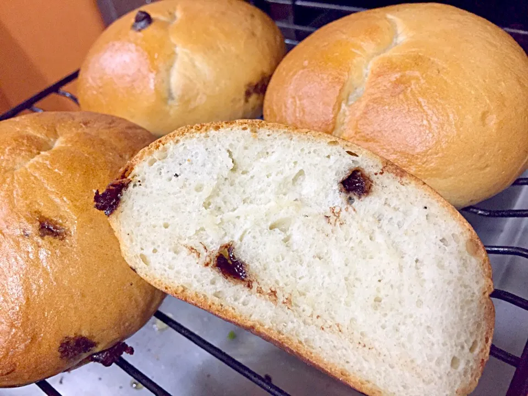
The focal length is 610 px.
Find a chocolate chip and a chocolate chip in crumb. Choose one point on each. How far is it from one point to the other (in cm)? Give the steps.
Chocolate chip: pixel (111, 354), depth ≈ 14.2 cm
Chocolate chip in crumb: pixel (110, 196), depth ≈ 12.9 cm
Difference across the image ≈ 3.7 cm
Depth difference = 14.2 − 12.9 = 1.3 cm
Total distance = √(difference across the image² + depth difference²) = √(3.7² + 1.3²) = 3.9 cm
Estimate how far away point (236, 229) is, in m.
0.13
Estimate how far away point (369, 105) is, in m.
0.15
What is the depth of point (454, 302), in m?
0.12
